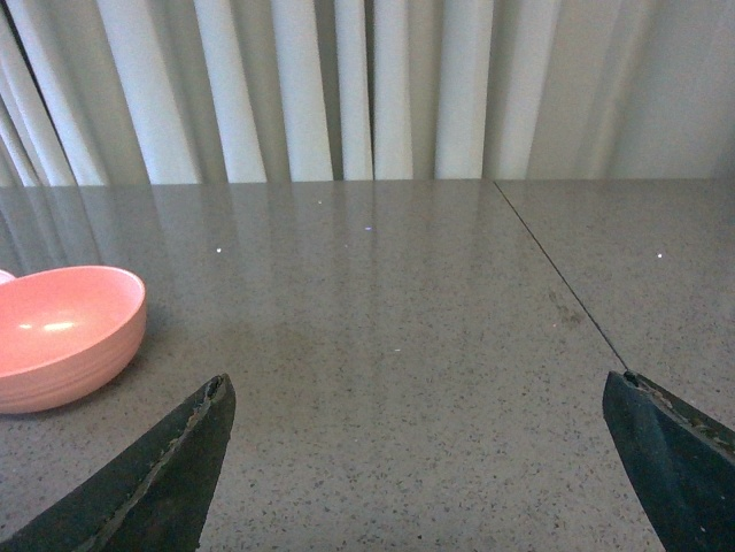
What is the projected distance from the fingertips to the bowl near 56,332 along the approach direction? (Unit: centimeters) Roughly 21.5 centimeters.
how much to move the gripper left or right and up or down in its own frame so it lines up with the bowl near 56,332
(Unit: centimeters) Left 25.6 centimeters and down 14.6 centimeters.
